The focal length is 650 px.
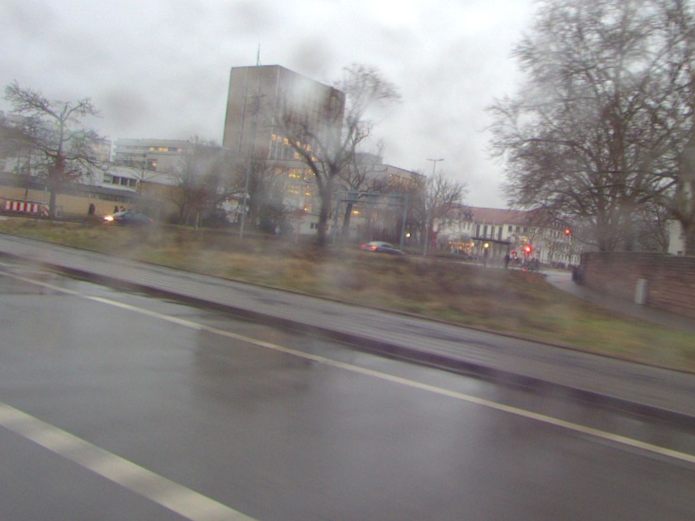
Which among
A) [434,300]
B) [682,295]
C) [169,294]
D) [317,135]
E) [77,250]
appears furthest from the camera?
[317,135]

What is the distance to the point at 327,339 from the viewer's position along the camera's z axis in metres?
11.0

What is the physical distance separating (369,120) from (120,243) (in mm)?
19085

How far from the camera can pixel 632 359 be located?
10.6m

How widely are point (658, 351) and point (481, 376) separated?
183 inches

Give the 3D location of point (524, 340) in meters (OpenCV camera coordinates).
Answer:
(3.30, 1.43, 11.85)

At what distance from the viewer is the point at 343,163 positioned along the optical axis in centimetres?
3851

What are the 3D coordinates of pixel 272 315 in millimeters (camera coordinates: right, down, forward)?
(-1309, 957, 12133)

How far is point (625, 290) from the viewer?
31.5m

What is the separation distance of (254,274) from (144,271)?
2797 mm

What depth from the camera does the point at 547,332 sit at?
13.0m

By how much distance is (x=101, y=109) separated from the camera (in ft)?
90.9

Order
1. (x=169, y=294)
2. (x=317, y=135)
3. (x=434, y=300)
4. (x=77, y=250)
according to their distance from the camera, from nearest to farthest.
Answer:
(x=169, y=294) → (x=434, y=300) → (x=77, y=250) → (x=317, y=135)

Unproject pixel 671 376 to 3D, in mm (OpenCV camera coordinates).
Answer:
(5069, 1757, 9673)

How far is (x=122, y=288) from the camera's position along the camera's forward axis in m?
14.7

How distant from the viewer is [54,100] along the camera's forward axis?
27.2m

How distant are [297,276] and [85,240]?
9602mm

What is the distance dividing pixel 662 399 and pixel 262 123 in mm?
31939

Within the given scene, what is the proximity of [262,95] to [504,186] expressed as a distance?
22.1 meters

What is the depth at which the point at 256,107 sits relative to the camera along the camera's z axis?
3748 centimetres

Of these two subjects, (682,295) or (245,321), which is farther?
(682,295)

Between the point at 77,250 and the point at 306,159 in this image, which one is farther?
the point at 306,159
